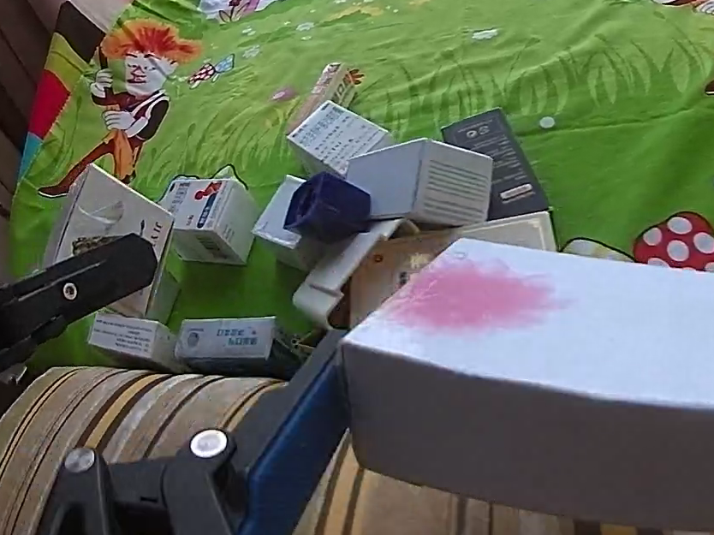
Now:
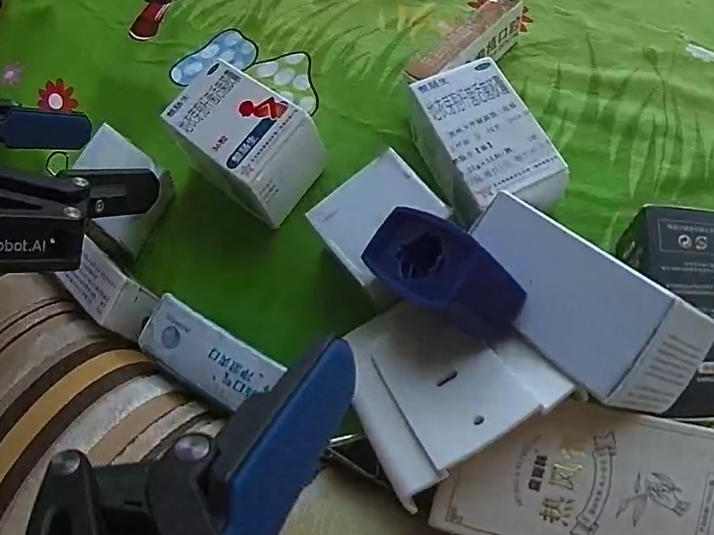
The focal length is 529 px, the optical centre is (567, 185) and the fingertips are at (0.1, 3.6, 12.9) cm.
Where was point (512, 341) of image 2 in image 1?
[373, 224]
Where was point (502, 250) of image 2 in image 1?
[356, 185]
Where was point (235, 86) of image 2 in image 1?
[188, 189]
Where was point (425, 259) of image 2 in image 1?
[310, 203]
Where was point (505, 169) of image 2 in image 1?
[351, 150]
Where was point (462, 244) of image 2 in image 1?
[319, 180]
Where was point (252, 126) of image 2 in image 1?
[205, 202]
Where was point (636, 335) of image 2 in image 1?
[413, 170]
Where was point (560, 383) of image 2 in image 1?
[393, 223]
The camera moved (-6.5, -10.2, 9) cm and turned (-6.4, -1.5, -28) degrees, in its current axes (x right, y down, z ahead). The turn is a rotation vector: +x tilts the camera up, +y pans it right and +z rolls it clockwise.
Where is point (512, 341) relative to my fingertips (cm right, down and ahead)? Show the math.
Same point in image 1: (373, 224)
Lens distortion: small
Corrected for the turn = (373, 224) rotated by (6.4, 1.5, 28) degrees = (405, 75)
Disparity in y = 75 - 341 = -266 px
Pixels from centre = 75 - 185 = -110 px
Depth = (focal length * move down - pixels from centre * move ahead) / disparity = (529 * (-10.2) - (-110) * 9) / (-266) = (-5395.8 - (-990)) / (-266) = -4405.8 / (-266) = 16.6 cm
Right of the camera: about -1.8 cm
Down from the camera: about 5.1 cm
From the fingertips = (right, down, depth) - fingertips = (-1.8, 5.1, 16.6) - (0.1, 3.6, 12.9) = (-1.9, 1.5, 3.7) cm
Would the fingertips close on that exact spot? no
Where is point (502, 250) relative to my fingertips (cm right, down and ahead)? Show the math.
Same point in image 1: (356, 185)
Lens distortion: small
Corrected for the turn = (356, 185) rotated by (6.4, 1.5, 28) degrees = (407, 31)
Disparity in y = 31 - 250 = -219 px
Pixels from centre = 31 - 185 = -154 px
Depth = (focal length * move down - pixels from centre * move ahead) / disparity = (529 * (-10.2) - (-154) * 9) / (-219) = (-5395.8 - (-1386)) / (-219) = -4009.8 / (-219) = 18.3 cm
Right of the camera = (x - centre x) * depth / focal length = (502 - 567) * 18.3 / 529 = -2.2 cm
Down from the camera = (y - centre y) * depth / focal length = (250 - 185) * 18.3 / 529 = 2.2 cm
From the fingertips = (right, down, depth) - fingertips = (-2.2, 2.2, 18.3) - (0.1, 3.6, 12.9) = (-2.3, -1.4, 5.4) cm
Would the fingertips close on that exact spot? no
